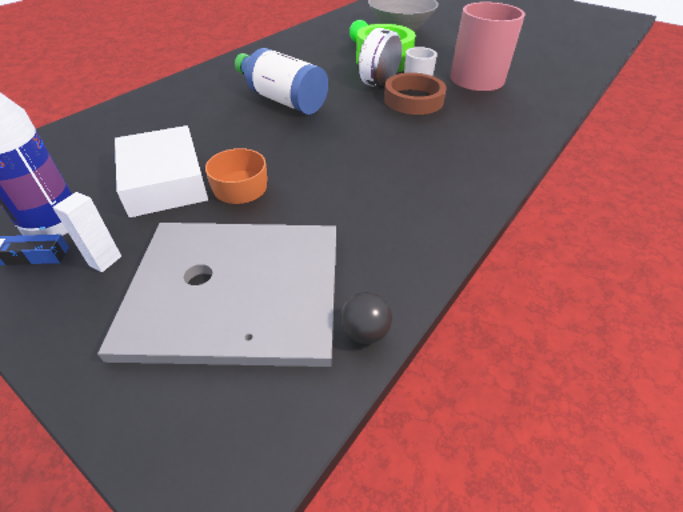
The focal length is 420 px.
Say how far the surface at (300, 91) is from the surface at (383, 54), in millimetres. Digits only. 154
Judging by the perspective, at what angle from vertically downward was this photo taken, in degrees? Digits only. 44
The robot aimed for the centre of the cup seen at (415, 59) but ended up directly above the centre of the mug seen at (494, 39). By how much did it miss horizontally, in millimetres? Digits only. 105
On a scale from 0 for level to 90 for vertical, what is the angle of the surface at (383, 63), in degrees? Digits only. 89
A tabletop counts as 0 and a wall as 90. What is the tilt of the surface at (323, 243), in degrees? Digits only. 0
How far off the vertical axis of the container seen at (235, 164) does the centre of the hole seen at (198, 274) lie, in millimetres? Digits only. 154
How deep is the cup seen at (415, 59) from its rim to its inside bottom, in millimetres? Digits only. 43
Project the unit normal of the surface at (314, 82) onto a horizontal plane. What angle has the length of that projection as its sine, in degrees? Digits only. 90
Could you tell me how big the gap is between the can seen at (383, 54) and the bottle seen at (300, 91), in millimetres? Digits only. 66
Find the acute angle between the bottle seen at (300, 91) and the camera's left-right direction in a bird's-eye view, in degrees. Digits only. 39
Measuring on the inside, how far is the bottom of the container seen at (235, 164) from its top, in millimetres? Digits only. 30
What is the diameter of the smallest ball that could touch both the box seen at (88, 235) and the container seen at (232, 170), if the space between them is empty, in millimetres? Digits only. 121
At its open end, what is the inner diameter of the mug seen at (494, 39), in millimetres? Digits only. 85
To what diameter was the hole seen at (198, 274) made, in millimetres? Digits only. 26
